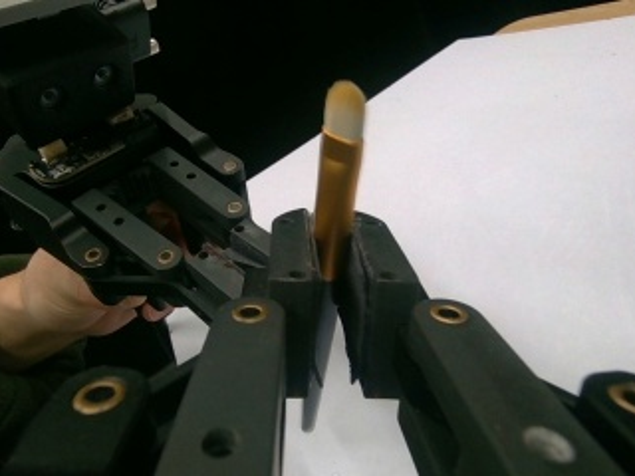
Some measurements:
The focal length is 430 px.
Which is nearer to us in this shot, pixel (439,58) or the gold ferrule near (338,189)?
The gold ferrule near (338,189).
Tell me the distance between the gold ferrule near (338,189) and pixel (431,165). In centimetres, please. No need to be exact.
28 centimetres.
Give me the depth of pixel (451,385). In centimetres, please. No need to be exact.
6 centimetres.
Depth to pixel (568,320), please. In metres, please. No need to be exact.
0.19 metres.
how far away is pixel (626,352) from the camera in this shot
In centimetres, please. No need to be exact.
17 centimetres.
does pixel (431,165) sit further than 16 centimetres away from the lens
Yep.
